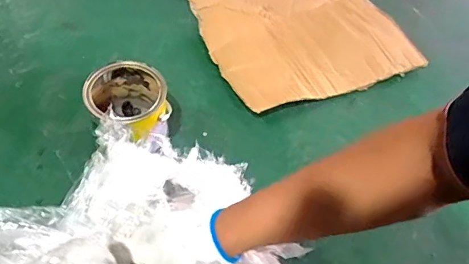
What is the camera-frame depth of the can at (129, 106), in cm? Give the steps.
Edge pixels: (84, 81), (168, 133)
Real span across the line of sight ≈ 20.6 cm
Span in the image = sqrt((168 - 84)^2 + (133 - 81)^2) = 99 px
Focal length ≈ 450 px
Depth = focal length * real span / span in the image = 450 * 20.6 / 99 = 93.6 cm
